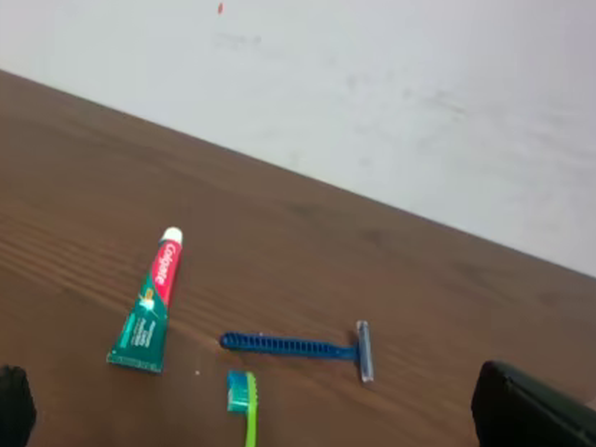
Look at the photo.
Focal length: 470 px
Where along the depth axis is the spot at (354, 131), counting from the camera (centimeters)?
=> It's about 59.5 cm away.
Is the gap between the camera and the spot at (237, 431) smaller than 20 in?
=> yep
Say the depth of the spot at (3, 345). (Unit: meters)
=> Its depth is about 0.265 m.
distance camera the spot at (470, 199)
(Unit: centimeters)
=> Somewhere near 61.6 cm.
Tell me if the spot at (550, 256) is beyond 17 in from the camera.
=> yep
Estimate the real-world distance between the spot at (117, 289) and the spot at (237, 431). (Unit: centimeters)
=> Straight line: 14.0 cm.
